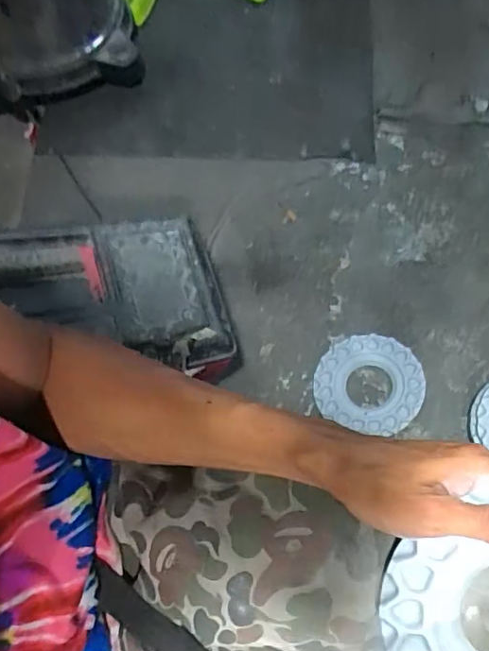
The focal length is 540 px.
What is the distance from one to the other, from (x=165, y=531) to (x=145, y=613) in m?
0.074

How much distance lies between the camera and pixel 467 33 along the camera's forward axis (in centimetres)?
117.9

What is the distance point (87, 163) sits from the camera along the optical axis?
112.2 cm

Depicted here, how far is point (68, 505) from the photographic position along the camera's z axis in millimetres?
397

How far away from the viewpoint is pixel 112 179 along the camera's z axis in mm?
1107

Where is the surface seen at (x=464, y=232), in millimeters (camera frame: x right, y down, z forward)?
(385, -156, 927)

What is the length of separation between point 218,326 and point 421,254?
428mm

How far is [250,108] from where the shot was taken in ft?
3.731

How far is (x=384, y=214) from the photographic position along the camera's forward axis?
97.6 centimetres

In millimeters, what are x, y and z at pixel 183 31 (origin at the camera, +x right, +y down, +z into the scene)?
(-106, -596, 1320)

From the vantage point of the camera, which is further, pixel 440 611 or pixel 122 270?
pixel 122 270

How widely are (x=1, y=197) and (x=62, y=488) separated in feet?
3.055

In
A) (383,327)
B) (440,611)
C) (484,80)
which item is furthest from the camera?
(484,80)

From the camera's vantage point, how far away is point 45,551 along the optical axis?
37.1 cm

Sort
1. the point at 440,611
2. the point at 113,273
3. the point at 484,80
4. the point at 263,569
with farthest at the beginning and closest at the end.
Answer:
1. the point at 484,80
2. the point at 113,273
3. the point at 263,569
4. the point at 440,611

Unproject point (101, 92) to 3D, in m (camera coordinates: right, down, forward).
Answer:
(-0.247, -0.419, 1.192)

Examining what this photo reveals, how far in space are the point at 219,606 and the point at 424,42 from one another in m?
1.234

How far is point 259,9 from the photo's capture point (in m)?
1.326

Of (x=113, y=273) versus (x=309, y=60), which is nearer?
(x=113, y=273)

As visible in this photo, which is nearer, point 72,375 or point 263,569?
point 263,569

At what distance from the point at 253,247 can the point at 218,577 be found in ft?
2.123

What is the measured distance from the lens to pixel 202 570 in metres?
0.355

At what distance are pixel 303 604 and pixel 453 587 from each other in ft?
0.329
